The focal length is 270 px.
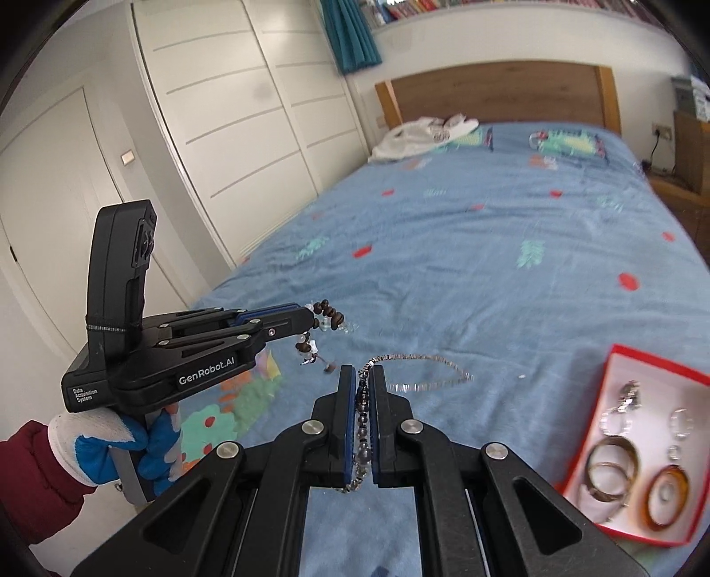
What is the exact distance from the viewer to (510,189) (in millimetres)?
647

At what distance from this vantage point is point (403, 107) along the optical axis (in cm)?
149.6

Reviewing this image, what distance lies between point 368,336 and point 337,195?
0.831m

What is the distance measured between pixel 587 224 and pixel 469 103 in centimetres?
130.9

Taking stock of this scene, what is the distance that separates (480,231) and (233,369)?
0.543 metres

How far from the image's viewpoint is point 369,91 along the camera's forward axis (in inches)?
61.82

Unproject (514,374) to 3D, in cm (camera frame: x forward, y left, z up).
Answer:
(27.2, -17.6, -8.3)

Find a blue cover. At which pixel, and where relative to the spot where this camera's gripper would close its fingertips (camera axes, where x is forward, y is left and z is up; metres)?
(466, 275), offset (0.300, -0.174, 0.081)

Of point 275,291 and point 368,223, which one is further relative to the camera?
point 368,223

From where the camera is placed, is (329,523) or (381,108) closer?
(329,523)

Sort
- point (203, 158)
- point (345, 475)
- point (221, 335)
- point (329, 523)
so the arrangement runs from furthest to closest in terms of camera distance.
point (203, 158)
point (329, 523)
point (221, 335)
point (345, 475)

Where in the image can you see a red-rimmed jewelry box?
[692, 377]

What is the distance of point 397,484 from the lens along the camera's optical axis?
6.2 cm

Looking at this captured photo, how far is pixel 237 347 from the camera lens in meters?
0.122

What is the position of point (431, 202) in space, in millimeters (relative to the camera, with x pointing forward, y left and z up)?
(705, -196, 276)

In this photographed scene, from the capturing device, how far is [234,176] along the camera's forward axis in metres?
1.128

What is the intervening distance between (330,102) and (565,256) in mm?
1832

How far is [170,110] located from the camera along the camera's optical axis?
754 mm

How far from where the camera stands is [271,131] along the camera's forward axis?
4.024ft
